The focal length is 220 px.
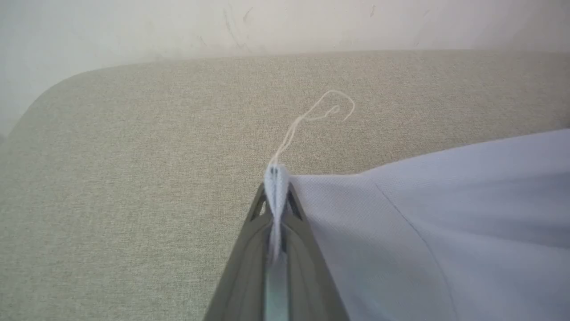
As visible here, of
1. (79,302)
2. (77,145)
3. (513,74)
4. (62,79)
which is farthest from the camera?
(62,79)

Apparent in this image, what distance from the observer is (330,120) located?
22.9cm

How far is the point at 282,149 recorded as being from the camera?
20.6 centimetres

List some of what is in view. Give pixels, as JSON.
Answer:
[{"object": "thin white thread", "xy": [297, 121]}]

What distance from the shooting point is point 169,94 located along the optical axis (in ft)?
0.874

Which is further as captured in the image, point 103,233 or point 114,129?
point 114,129

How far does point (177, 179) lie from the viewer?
7.65 inches

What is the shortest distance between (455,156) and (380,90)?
113 millimetres

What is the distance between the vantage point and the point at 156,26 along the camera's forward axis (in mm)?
403

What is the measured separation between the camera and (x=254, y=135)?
219 millimetres

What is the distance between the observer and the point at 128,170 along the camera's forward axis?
20.3 cm

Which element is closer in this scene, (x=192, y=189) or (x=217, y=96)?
(x=192, y=189)

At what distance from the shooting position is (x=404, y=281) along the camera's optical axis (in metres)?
0.142

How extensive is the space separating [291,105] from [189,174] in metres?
0.127

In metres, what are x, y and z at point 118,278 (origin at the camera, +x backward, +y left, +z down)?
(-0.154, 0.118, 0.088)

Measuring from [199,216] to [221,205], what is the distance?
19mm

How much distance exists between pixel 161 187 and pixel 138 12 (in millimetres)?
372

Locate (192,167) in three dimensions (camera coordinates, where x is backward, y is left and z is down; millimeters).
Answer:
(-201, 82, 11)
